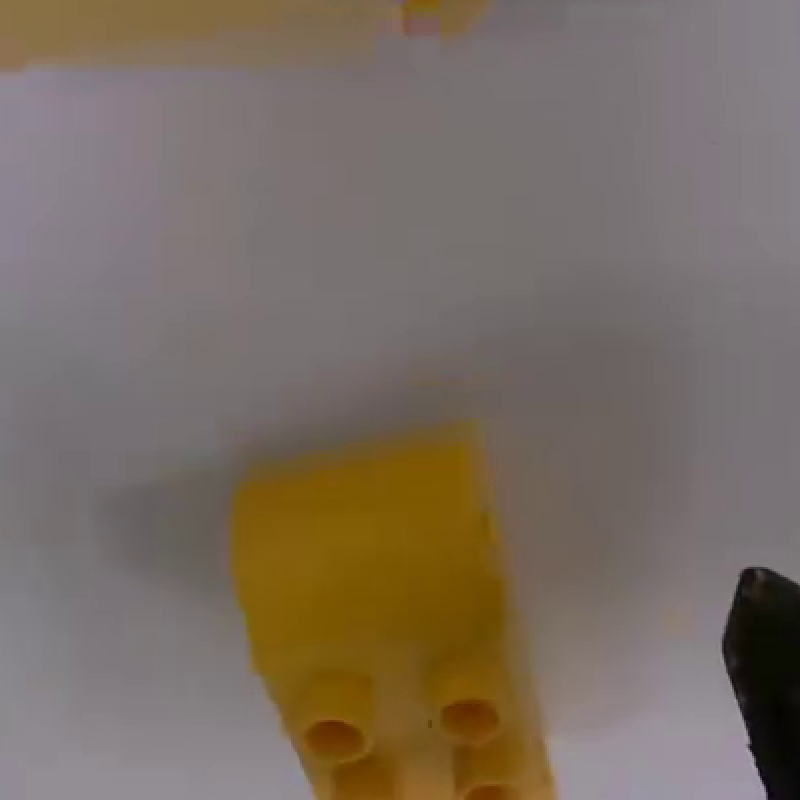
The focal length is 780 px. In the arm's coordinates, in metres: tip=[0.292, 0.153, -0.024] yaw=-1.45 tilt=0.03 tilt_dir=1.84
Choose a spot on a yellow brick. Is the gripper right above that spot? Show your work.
Yellow brick: at (375, 572)
Where the gripper would land: (352, 617)
Offset right in the picture ≈ 0.002 m
Offset up in the picture ≈ 0.010 m
Picture right, in the arm's axes = (cos(yaw), sin(yaw)) = (cos(-1.45), sin(-1.45)) = (0.121, -0.993)
Picture up, in the arm's axes = (-sin(yaw), cos(yaw)) = (0.993, 0.121)
Move = offset right × picture right + offset up × picture up = 0.002 × (0.121, -0.993) + 0.010 × (0.993, 0.121) = (0.010, -0.001) m
Target = tip + move = (0.292, 0.153) + (0.010, -0.001) = (0.302, 0.152) m
Length of the move = √(0.010² + (-0.001)²) = 0.010 m
Lined up (within 0.02 m)? 0.010 < 0.02, so yes
